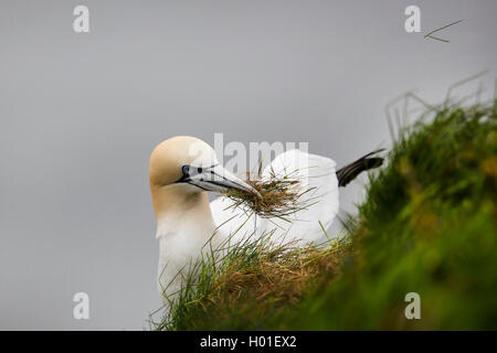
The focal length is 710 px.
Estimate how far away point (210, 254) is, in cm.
106.4
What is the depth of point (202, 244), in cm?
105.9
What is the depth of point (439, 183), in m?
0.725
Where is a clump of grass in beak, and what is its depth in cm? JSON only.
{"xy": [273, 194], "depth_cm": 104.1}
